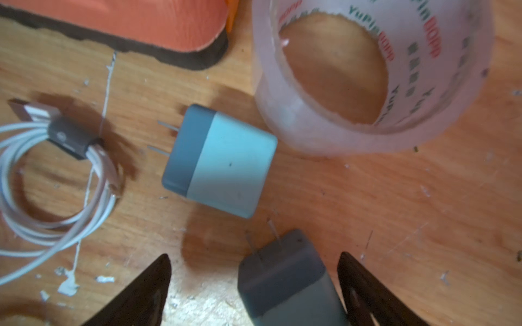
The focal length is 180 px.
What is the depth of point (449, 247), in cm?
11.5
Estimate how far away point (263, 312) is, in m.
0.079
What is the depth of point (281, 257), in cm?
8.7
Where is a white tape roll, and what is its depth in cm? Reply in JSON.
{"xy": [434, 36], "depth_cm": 8.5}
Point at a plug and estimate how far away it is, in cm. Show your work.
Position in the image: (221, 154)
Opposite edges: (174, 144), (265, 178)
Span in pixels = √((265 - 174)² + (178 - 144)²) = 97 px
Actual span ≈ 4.6 cm
Distance from the camera = focal length × actual span / span in pixels = 180 × 4.6 / 97 = 8.5 cm
